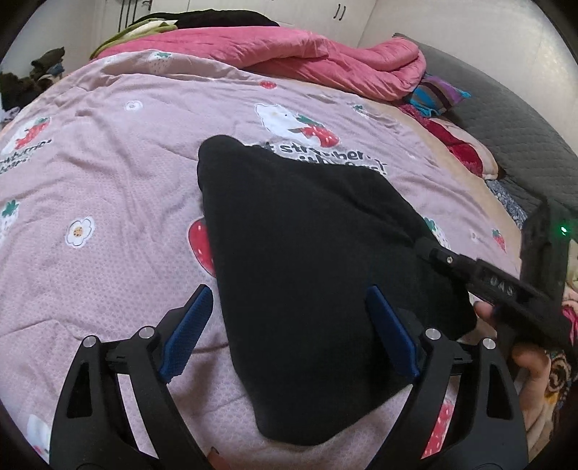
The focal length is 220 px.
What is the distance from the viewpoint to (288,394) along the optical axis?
0.092 meters

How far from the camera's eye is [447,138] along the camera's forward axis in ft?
2.691

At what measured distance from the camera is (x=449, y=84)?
832mm

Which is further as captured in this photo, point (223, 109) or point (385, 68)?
point (385, 68)

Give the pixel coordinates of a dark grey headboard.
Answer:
[523, 119]

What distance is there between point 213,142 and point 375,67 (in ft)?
3.983

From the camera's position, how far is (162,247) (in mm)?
162

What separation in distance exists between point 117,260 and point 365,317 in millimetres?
185

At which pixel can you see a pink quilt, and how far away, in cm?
(289, 54), 60.9 cm

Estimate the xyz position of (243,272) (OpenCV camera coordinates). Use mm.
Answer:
(-27, 25, 129)

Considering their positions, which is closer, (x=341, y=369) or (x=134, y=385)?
(x=134, y=385)

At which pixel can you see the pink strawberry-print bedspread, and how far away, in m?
(108, 173), 0.178 m

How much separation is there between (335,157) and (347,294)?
0.245m

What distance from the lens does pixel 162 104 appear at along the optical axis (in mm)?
288

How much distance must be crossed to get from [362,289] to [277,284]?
0.052 m

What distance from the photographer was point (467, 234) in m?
0.309

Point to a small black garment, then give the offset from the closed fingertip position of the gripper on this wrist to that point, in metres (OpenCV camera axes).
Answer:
(303, 260), offset (0.009, -0.016, 0.003)

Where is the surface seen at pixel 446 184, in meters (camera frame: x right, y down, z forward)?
(0.343, -0.099, 0.389)

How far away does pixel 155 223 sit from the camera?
0.172 m

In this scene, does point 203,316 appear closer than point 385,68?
Yes

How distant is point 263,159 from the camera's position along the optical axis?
0.189 m
